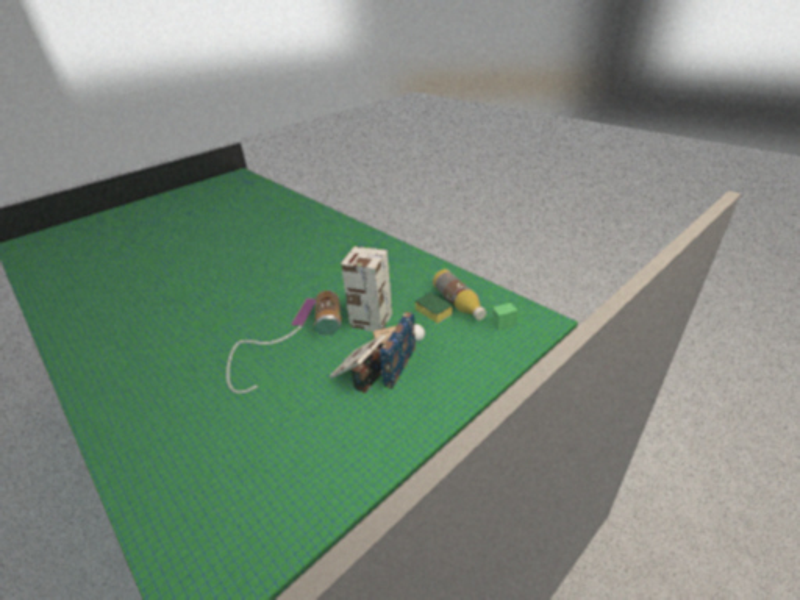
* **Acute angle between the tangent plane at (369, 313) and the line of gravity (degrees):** 0°
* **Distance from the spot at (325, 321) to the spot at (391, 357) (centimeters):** 26.2 cm
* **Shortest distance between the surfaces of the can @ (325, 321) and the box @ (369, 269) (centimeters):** 2.4 cm
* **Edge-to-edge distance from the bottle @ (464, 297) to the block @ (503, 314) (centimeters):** 1.6 cm
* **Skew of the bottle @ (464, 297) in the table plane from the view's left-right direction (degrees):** 63°
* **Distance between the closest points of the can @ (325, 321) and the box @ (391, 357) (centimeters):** 18.3 cm
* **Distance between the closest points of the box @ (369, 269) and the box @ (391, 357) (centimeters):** 8.8 cm
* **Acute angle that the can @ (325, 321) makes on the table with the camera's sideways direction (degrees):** 82°
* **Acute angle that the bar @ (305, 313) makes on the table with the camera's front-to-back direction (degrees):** 13°
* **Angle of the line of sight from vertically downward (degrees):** 54°
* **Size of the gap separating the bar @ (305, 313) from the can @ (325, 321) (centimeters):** 2.7 cm
